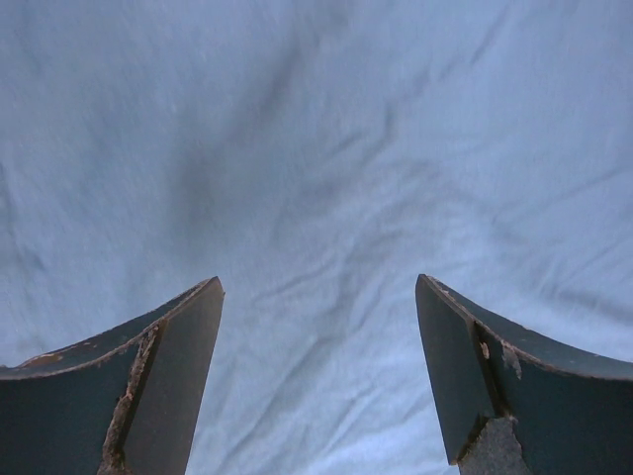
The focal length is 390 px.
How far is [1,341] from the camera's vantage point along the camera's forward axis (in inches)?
7.01

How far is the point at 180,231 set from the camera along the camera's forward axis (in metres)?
0.192

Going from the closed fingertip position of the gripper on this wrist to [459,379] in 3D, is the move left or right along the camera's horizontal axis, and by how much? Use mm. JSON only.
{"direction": "right", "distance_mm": 38}

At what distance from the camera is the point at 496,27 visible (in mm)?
220

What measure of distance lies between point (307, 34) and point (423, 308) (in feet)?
0.475

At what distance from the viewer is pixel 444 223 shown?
0.765 ft

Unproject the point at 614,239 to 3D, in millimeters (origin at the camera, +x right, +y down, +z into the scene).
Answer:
(210, 1, 275)

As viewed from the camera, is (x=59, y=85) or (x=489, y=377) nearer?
(x=489, y=377)

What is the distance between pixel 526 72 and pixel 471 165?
0.066 metres

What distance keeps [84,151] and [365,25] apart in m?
0.151

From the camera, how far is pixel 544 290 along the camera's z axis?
264 millimetres

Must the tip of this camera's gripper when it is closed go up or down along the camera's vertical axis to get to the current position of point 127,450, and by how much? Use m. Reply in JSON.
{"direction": "down", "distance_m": 0.025}

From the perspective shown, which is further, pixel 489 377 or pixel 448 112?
pixel 448 112

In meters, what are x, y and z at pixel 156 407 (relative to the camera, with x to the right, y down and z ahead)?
(-0.040, 0.040, 0.092)

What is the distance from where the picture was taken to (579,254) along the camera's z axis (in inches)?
10.55

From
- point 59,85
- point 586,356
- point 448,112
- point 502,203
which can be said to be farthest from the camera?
point 502,203

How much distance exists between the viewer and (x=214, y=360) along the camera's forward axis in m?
0.208

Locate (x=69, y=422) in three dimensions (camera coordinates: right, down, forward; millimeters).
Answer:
(-40, 29, 61)

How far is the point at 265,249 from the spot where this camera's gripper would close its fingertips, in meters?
0.064

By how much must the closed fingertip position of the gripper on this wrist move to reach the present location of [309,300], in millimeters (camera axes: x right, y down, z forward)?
(-6, 16, 68)

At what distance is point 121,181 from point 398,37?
0.522 ft

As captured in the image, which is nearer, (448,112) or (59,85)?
(59,85)

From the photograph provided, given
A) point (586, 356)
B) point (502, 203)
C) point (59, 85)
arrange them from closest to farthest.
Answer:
point (586, 356)
point (59, 85)
point (502, 203)

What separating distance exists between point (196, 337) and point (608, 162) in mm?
286

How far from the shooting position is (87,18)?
6.52 inches

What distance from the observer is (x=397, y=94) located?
0.211 m

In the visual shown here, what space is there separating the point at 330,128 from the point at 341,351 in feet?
0.418
